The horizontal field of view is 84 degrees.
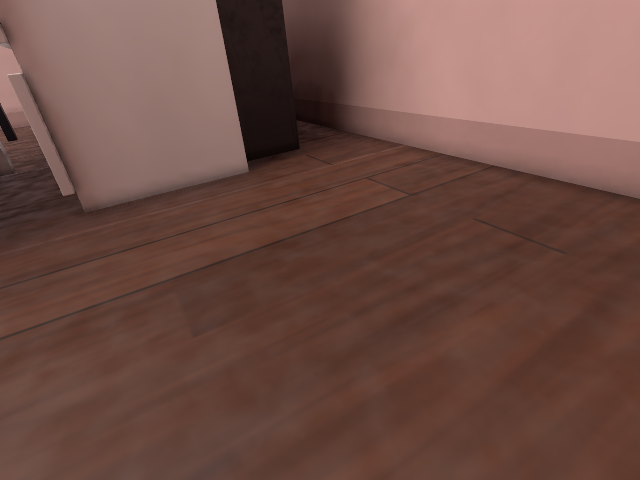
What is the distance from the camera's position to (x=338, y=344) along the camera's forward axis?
0.35 metres

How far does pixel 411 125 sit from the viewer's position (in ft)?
3.09

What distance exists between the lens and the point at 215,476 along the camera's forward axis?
0.25m

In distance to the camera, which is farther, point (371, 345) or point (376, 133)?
point (376, 133)

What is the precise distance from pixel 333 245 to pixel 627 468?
0.38 metres

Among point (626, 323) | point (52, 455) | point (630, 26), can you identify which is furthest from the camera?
point (630, 26)

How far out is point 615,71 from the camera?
0.54 m

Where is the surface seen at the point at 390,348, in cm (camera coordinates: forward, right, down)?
(34.3, 6.8, 10.5)

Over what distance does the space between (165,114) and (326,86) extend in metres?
0.64

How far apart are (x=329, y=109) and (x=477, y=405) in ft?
3.76

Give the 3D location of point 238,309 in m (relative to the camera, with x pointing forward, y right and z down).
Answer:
(0.417, -0.096, 0.082)

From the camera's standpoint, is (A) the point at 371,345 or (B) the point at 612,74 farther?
(B) the point at 612,74

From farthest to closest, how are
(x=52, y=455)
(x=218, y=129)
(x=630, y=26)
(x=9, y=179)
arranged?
(x=9, y=179)
(x=218, y=129)
(x=630, y=26)
(x=52, y=455)

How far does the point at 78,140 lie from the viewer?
0.70m

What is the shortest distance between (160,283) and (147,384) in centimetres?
17.8

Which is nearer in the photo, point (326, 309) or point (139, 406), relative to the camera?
point (139, 406)

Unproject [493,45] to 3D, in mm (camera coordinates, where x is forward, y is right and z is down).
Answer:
(690, 338, -378)

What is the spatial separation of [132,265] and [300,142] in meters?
0.73

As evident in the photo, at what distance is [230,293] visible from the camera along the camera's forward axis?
44.7 cm

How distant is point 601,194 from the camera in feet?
1.96

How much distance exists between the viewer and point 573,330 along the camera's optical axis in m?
0.34

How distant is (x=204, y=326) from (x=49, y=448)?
0.521 ft

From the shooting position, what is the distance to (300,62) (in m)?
1.33
